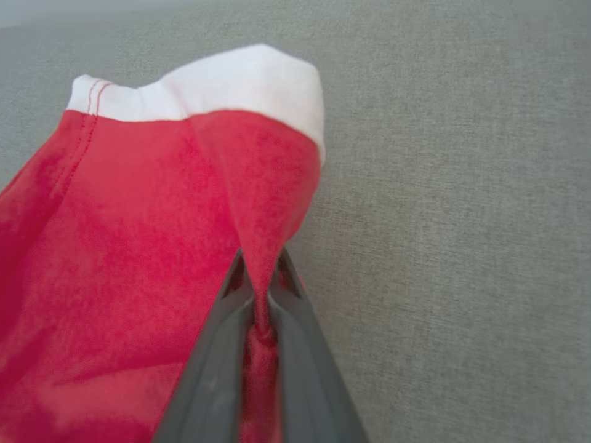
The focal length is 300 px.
<question>How far is the garment at (x=124, y=245) from where the picture was taken? [inches] Spell it out.</question>
<answer>six inches</answer>
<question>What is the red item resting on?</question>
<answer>The red fabric item is on a plain grey surface.</answer>
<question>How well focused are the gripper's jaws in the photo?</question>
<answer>The gripper's jaws look blurry and out of focus.</answer>
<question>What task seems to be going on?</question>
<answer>Gripping or folding cloth</answer>
